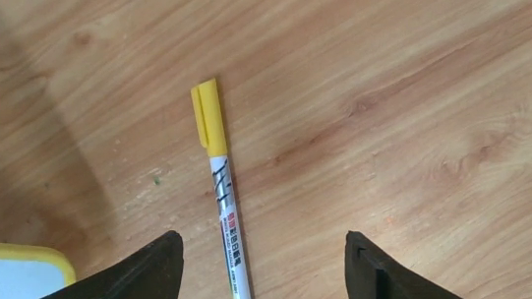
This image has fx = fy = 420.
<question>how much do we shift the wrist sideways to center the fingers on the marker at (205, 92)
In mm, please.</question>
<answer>left 34 mm</answer>
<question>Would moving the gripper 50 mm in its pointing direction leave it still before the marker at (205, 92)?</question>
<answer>yes</answer>
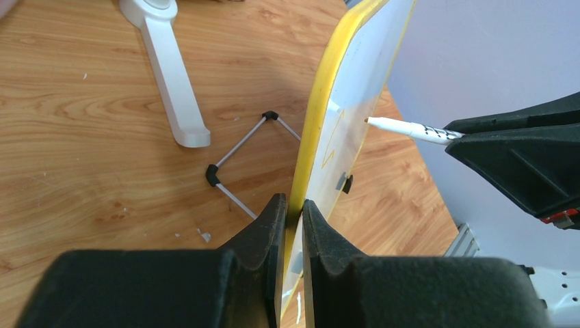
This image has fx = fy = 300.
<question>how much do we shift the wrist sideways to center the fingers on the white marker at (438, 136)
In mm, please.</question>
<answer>right 91 mm</answer>
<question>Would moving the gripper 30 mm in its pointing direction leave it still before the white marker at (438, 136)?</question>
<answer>yes</answer>
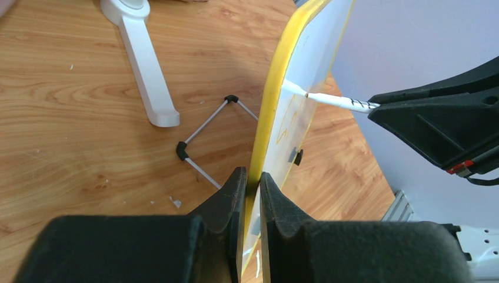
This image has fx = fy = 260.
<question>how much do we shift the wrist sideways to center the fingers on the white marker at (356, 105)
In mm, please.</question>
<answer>right 86 mm</answer>
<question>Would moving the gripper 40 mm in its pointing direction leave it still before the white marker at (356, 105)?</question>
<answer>yes</answer>
